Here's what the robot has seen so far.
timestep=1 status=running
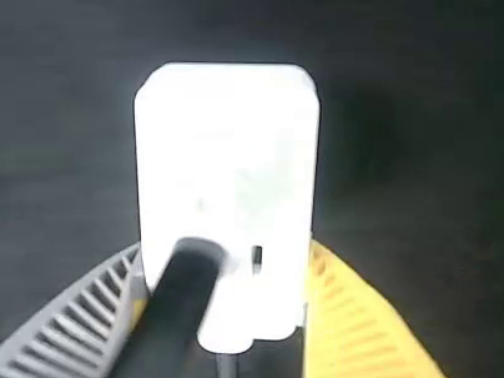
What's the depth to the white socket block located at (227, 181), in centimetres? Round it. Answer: About 10 cm.
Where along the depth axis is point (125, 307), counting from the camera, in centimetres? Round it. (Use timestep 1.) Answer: About 10 cm.
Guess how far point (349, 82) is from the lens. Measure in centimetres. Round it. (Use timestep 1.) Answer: About 13 cm.
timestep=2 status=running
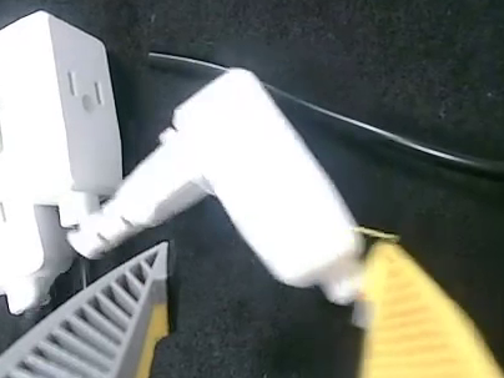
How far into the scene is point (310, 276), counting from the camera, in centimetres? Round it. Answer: About 13 cm.
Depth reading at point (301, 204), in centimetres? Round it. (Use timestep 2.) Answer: About 13 cm.
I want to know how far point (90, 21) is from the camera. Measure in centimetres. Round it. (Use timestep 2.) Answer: About 18 cm.
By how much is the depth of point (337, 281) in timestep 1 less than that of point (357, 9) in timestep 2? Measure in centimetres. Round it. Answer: 4 cm.
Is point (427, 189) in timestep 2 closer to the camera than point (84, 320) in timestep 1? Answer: Nope.
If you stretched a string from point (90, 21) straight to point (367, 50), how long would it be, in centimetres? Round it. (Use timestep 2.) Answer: About 9 cm.
